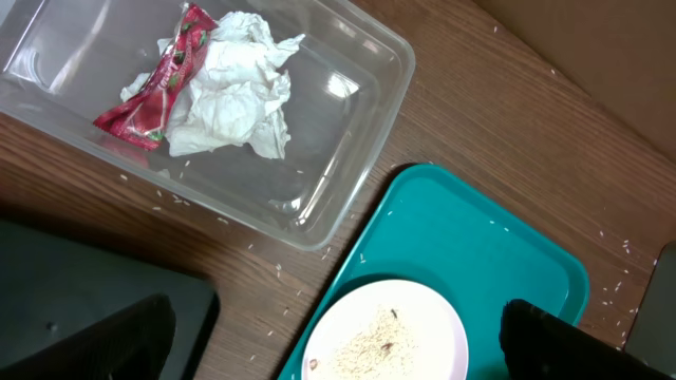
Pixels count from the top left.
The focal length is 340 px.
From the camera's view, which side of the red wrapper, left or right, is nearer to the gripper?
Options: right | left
right

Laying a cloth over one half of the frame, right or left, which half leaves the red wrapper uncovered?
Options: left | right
right

